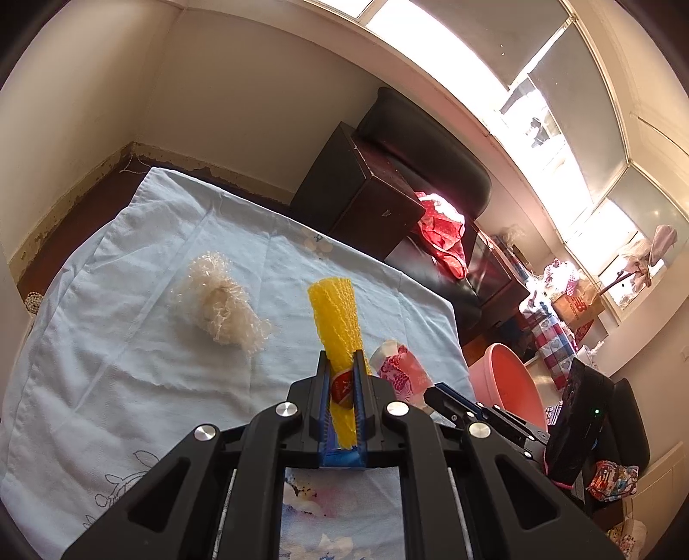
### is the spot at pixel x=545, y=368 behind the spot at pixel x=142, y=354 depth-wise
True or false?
True

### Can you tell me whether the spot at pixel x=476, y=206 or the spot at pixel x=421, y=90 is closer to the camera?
The closer one is the spot at pixel x=421, y=90.

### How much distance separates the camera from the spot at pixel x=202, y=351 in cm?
About 18.9 cm from the camera.

